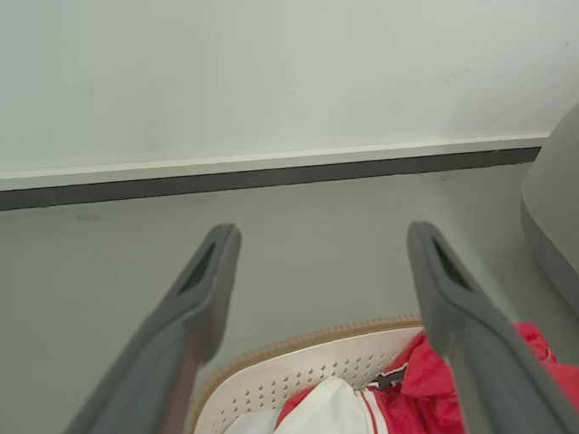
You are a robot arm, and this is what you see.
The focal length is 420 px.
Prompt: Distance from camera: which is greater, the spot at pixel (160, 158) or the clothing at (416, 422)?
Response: the spot at pixel (160, 158)

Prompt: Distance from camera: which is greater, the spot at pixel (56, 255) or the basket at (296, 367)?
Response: the spot at pixel (56, 255)

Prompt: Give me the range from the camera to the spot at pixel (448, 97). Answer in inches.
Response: about 27.2 inches

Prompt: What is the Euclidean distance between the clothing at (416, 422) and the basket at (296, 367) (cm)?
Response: about 11.8 centimetres

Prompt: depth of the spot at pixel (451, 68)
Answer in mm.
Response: about 650 millimetres

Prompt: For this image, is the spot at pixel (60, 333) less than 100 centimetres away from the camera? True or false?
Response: true

